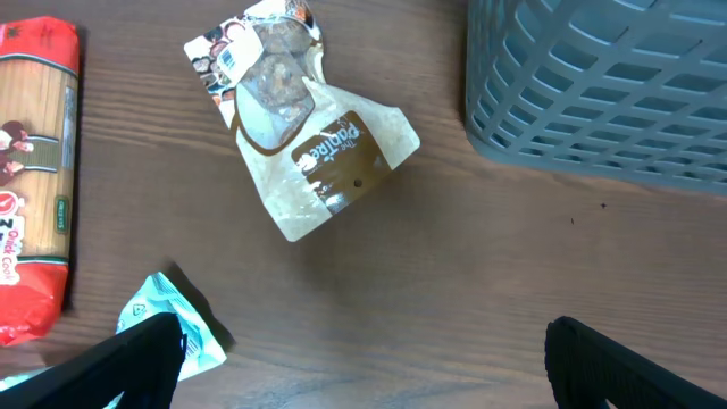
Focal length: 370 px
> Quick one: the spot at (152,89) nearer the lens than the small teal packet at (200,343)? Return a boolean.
False
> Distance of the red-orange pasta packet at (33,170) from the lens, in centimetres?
Around 29.6 centimetres.
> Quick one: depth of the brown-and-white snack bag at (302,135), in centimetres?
Around 31.9 centimetres.
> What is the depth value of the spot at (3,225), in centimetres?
Around 27.9 centimetres.
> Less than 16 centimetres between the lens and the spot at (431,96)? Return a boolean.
False
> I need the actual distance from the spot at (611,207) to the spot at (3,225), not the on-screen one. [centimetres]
Around 52.0 centimetres.
